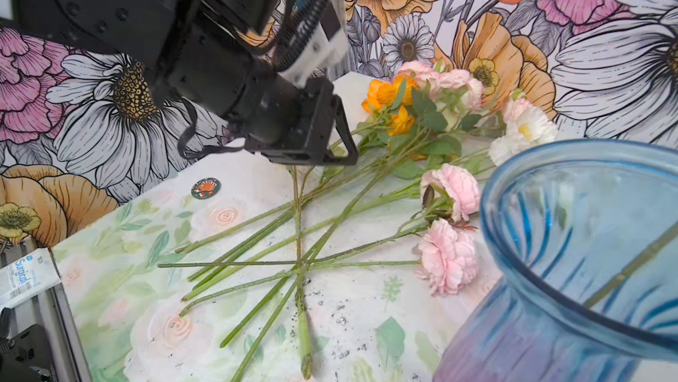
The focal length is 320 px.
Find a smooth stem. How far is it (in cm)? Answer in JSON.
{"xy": [266, 300], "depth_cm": 38.8}
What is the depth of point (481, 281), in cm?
36.3
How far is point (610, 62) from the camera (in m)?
0.445
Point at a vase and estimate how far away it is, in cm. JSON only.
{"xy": [579, 202], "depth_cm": 15.6}
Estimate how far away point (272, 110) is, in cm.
27.3
